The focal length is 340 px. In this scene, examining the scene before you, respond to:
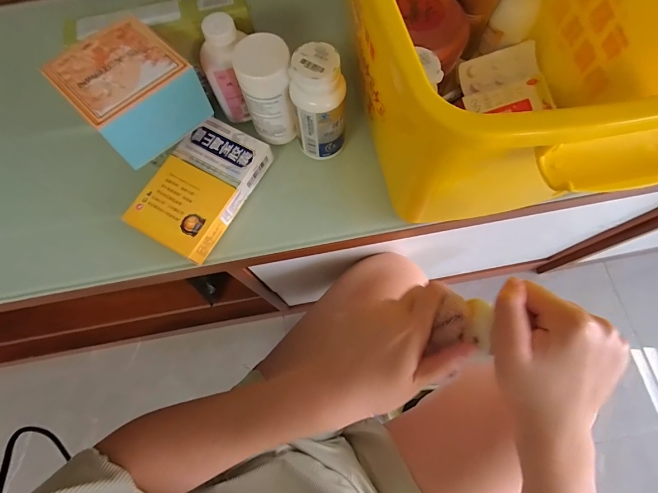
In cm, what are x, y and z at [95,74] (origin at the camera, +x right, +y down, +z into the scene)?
(-17.4, -12.9, 25.3)

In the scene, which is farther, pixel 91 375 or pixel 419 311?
pixel 91 375

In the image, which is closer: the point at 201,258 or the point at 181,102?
the point at 181,102

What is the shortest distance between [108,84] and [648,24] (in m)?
0.41

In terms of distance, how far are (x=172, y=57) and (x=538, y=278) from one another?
0.86 metres

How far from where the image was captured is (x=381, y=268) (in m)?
0.39

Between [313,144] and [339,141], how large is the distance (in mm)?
28

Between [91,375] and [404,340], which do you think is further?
[91,375]

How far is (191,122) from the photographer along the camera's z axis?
289 millimetres

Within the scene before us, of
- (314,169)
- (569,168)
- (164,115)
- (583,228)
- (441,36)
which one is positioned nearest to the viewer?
(569,168)

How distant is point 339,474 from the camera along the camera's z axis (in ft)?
1.33

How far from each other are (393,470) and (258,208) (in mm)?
377

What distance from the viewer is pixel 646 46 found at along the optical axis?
0.26 m

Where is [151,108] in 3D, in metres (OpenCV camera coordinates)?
(-0.135, -0.105, 0.258)

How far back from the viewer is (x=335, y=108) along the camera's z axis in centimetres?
29.7

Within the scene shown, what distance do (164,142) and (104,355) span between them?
74.8 cm

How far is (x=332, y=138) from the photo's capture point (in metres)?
0.33

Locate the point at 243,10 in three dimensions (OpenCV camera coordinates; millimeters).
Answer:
(-78, -215, 309)

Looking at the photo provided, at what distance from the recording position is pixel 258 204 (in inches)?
14.80

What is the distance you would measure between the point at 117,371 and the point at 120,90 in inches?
30.37

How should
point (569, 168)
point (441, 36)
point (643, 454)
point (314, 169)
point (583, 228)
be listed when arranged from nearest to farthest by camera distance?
point (569, 168) < point (441, 36) < point (314, 169) < point (583, 228) < point (643, 454)

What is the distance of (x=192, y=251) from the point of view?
0.31m

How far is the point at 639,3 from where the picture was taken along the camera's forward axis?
26.4cm
